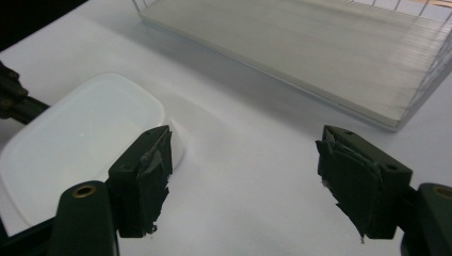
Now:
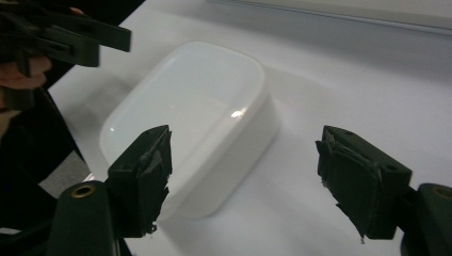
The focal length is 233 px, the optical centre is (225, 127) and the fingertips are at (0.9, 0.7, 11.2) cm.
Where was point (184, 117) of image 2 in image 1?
[97, 144]
